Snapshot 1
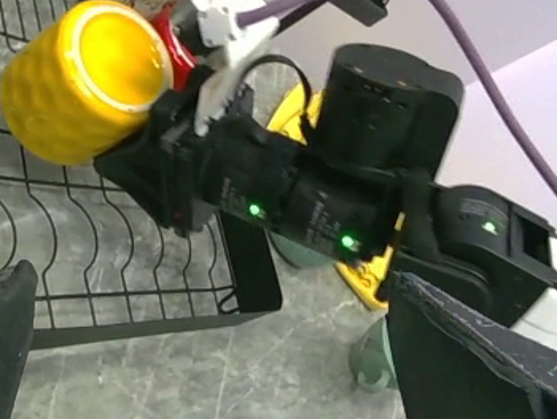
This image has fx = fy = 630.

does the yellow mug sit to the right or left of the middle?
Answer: Left
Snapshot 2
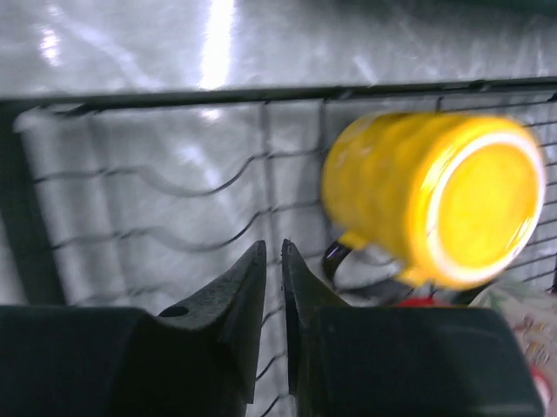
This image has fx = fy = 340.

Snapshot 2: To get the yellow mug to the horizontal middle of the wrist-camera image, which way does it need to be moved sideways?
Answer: Left
